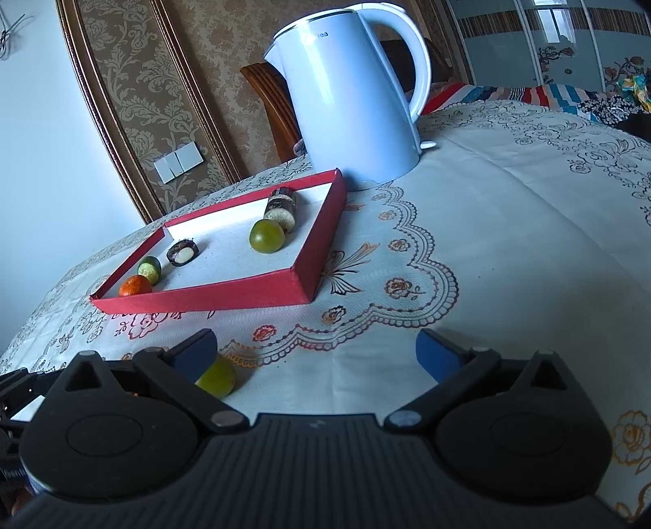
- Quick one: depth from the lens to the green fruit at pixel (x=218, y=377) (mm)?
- 161 millimetres
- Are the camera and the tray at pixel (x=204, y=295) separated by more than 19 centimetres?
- Yes
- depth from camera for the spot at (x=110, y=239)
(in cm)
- 92.3 centimetres
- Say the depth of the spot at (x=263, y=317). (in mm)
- 226 millimetres
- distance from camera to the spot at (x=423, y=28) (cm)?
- 189.5 centimetres
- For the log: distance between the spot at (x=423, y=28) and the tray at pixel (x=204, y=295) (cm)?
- 275.8 centimetres
